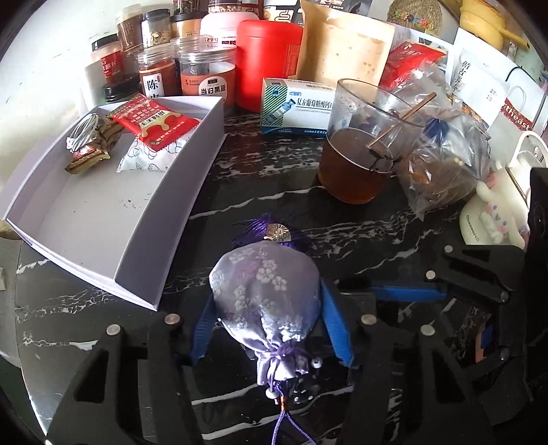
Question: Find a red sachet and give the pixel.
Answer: [154, 120]

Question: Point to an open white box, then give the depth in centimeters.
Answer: [171, 212], 15.3 cm

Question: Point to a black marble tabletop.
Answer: [260, 192]

